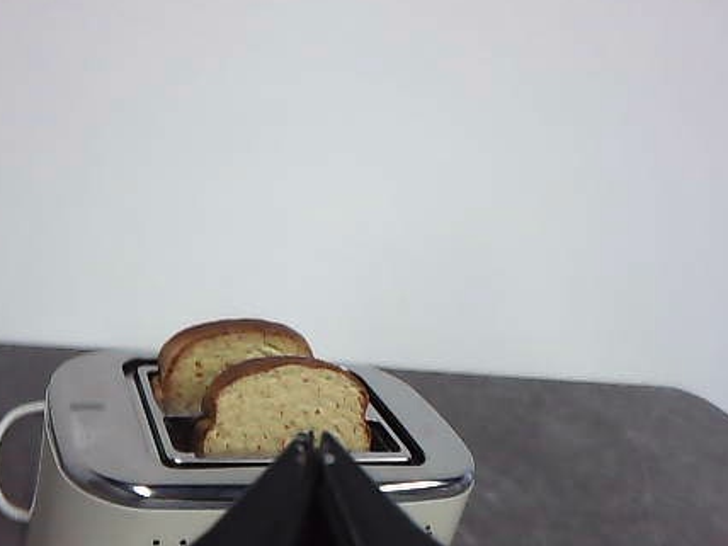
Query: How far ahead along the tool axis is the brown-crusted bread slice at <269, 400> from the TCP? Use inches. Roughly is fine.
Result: 11 in.
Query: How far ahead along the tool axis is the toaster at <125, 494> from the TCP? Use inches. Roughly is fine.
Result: 8 in.
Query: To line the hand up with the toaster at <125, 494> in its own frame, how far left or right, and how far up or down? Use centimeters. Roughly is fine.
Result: Left 9 cm and down 15 cm.
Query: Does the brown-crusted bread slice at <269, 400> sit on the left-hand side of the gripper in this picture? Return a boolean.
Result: True
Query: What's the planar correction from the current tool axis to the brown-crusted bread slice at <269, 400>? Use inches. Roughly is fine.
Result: Left 1 in and down 5 in.
